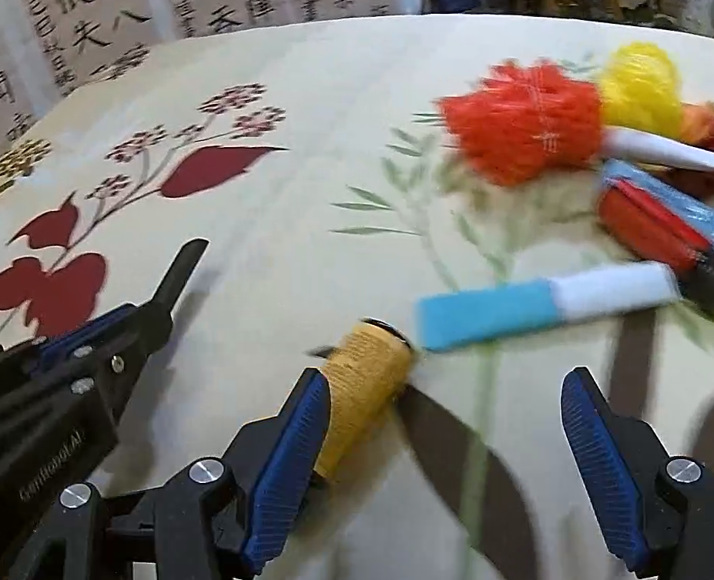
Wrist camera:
What distance separates pixel (550, 323) from the camera in cm? A rough figure will do.

roughly 16 cm

I'm wondering how far the blue-and-white tube @ (547, 303) is from the white cone @ (685, 156). In cm, please. A rough figure will do.

roughly 9 cm

Looking at this photo, what's the depth of the orange-yellow can @ (366, 395) in cm? A rough figure will do.

roughly 14 cm

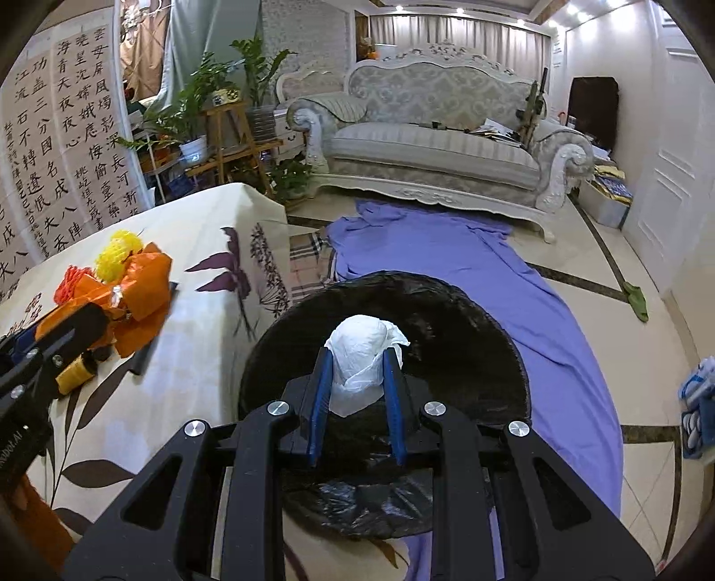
What distance separates the purple cloth @ (514, 268) from the camera in cm? A rough figure will do.

roughly 118 cm

I'm wondering how far the crumpled white tissue wad @ (364, 363) is from the purple cloth @ (514, 268). In cm, please. A rough figure will do.

roughly 132 cm

Looking at this photo, what's the depth of the black-lined trash bin @ (469, 322) in cm? A rough figure will do.

roughly 29 cm

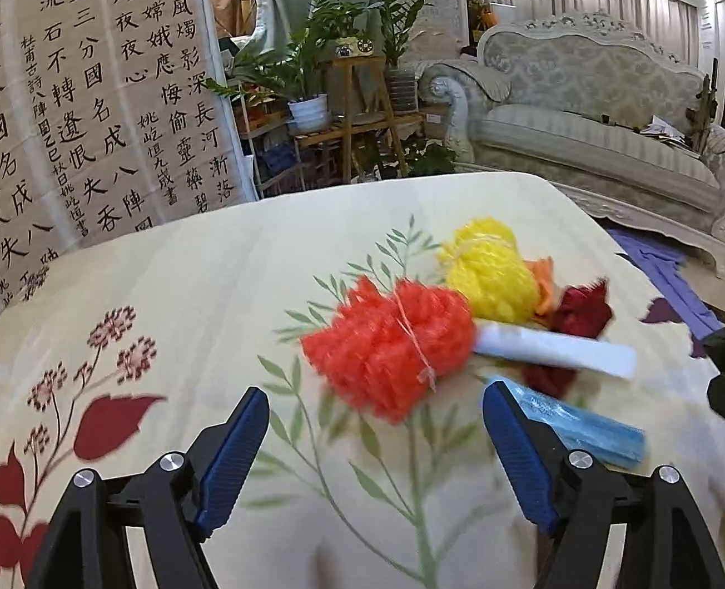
What distance separates the white strip @ (560, 350) from the camera in cm? A rough figure will do.

roughly 13 cm

I'm wondering how far pixel (259, 217) is from the white strip @ (560, 350). In cm, please. A rough figure will do.

roughly 31 cm

Looking at this photo, what's the depth of the blue packet @ (587, 431) in cm? A rough figure will do.

roughly 12 cm

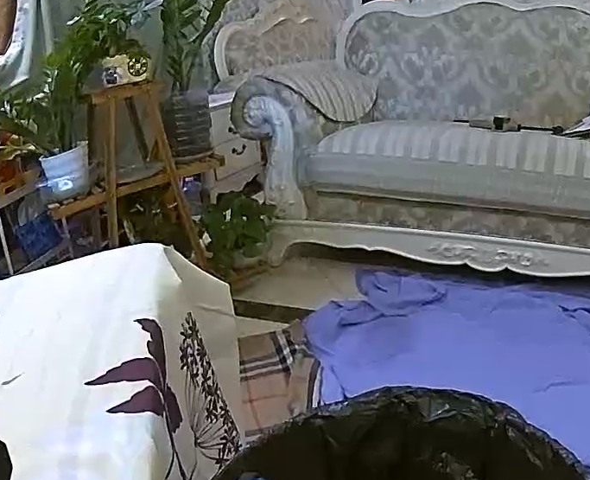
What distance separates the purple sheet @ (528, 366) from the camera in cm? A rough figure will do.

roughly 124 cm

I'm wondering how far pixel (84, 125) is from the purple sheet @ (528, 366). In cm, please. A rough figure will do.

roughly 148 cm

Looking at this photo, what's the depth of the black bag @ (441, 461) in cm? A rough figure will do.

roughly 36 cm

